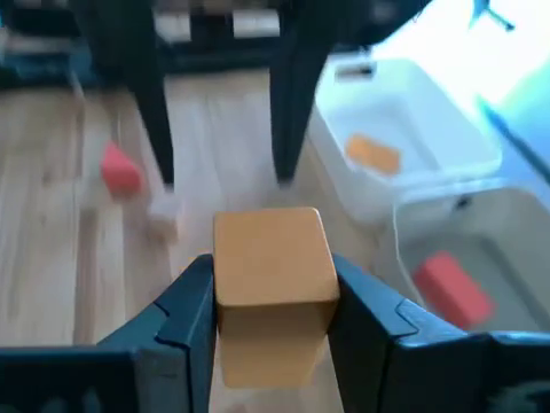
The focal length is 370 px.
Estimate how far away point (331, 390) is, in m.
0.300
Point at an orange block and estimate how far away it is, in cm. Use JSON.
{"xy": [370, 154], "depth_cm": 44.7}
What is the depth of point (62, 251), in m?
0.364
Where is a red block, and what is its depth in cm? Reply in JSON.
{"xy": [452, 293], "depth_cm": 31.9}
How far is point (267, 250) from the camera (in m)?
0.094
